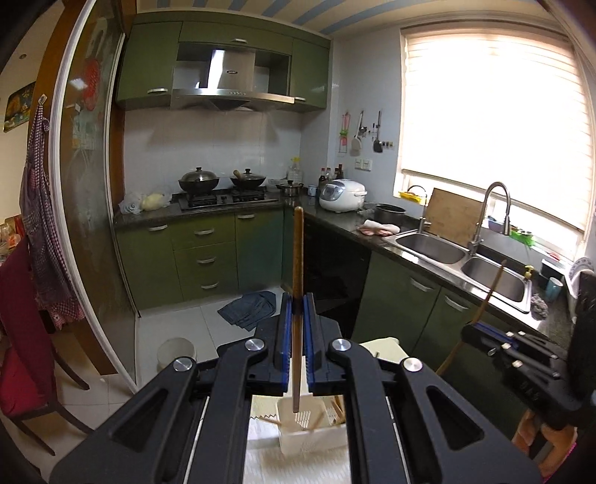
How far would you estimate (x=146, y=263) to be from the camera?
1358mm

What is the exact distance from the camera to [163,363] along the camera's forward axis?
994 millimetres

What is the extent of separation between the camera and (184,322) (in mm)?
1521

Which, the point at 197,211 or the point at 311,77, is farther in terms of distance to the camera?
the point at 311,77

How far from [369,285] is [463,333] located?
3.316 ft

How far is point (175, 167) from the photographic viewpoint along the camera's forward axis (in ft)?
5.526

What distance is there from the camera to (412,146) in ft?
4.439

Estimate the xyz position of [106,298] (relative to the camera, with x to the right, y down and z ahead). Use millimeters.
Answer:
(-1002, 287, 876)

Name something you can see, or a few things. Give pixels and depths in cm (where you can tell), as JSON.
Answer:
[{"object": "blue-and-cream striped ceiling", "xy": [298, 11]}, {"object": "white basket", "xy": [308, 424], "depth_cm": 23.7}]

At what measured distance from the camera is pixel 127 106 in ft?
3.765

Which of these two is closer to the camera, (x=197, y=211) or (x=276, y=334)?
(x=276, y=334)

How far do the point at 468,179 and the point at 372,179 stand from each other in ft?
2.509

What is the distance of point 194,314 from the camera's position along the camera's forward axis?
162.8 centimetres

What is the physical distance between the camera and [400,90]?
1.255 meters

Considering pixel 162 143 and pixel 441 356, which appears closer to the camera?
pixel 441 356

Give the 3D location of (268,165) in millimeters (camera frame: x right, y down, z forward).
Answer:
(-275, -771, 2137)

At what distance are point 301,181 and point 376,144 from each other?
3.002ft

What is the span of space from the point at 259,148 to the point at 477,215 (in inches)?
74.12
